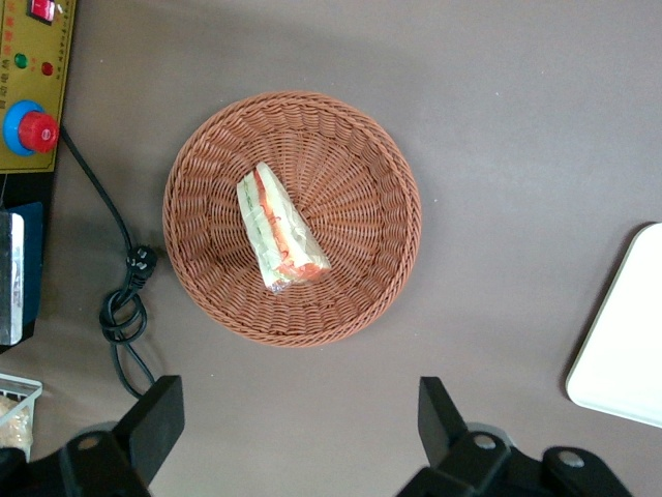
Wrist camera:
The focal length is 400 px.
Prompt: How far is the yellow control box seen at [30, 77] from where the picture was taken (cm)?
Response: roughly 41.2cm

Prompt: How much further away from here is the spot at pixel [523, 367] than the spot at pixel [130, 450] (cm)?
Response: roughly 43.6cm

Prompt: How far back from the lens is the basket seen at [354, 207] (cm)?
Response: roughly 48.9cm

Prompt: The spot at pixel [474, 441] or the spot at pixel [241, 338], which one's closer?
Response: the spot at pixel [474, 441]

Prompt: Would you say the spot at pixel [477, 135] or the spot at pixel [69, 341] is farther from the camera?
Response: the spot at pixel [69, 341]

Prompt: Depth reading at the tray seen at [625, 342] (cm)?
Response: roughly 53.1cm

